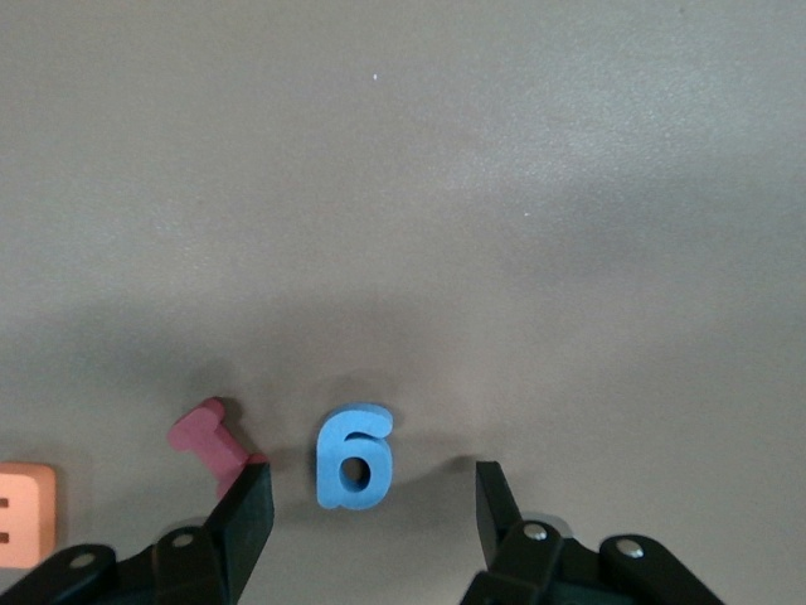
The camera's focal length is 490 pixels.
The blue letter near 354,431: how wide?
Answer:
2.3 cm
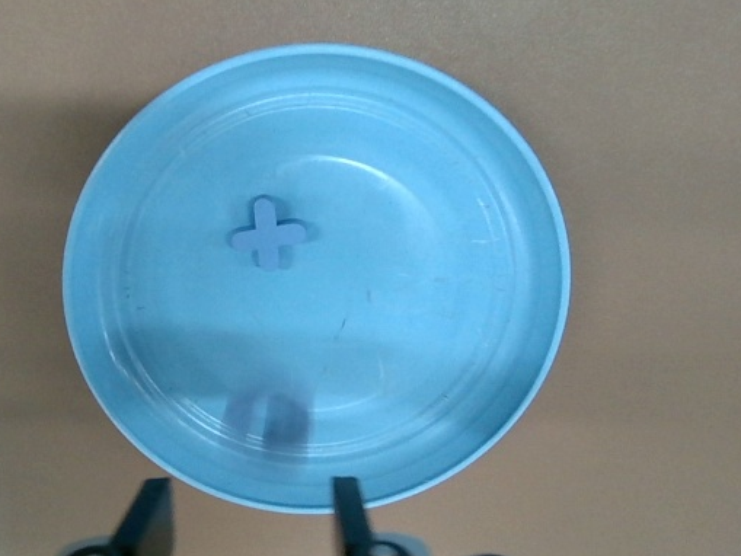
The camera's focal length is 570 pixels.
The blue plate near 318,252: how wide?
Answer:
19.2 cm
